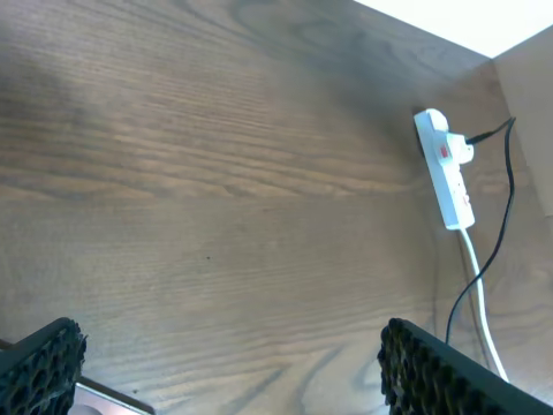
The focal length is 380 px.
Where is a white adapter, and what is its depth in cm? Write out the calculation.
Pixel: (447, 151)
Edge pixels: (436, 109), (471, 225)
Size in pixels = √((471 - 436)² + (225 - 109)²) = 121 px
Physical size ≈ 20.2 cm
Depth = focal length × physical size / size in pixels = 380 × 20.2 / 121 = 63.4 cm
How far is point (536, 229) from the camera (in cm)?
80.3
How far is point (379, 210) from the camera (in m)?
0.53
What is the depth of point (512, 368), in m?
0.61
